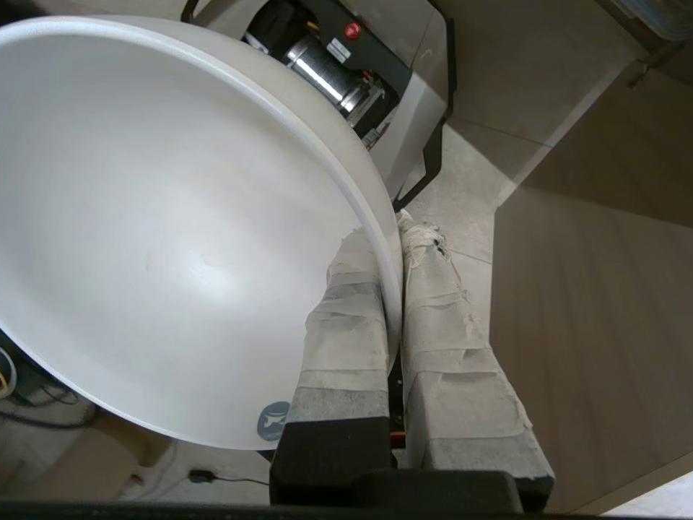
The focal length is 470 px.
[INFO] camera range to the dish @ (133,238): 21 centimeters
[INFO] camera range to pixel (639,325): 42 centimeters
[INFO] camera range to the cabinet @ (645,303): 43 centimeters
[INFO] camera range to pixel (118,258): 21 centimeters
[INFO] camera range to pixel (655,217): 50 centimeters
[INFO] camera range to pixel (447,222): 118 centimeters
